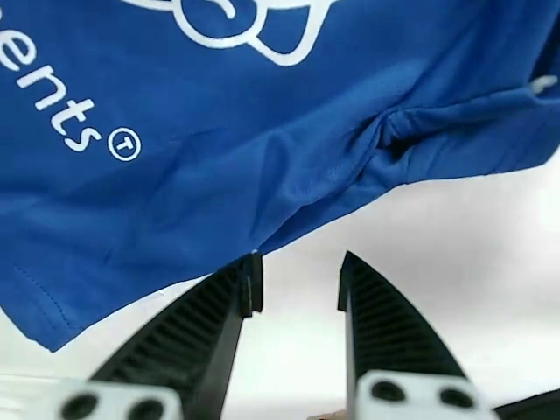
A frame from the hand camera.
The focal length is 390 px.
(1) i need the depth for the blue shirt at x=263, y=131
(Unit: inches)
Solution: Approximately 5.6 inches.
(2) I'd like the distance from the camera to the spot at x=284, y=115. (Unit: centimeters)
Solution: Approximately 14.1 centimeters.
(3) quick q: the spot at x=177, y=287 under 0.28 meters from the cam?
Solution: Yes.
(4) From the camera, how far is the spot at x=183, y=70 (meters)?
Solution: Approximately 0.134 meters.
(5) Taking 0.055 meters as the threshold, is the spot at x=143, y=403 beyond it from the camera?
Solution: Yes.
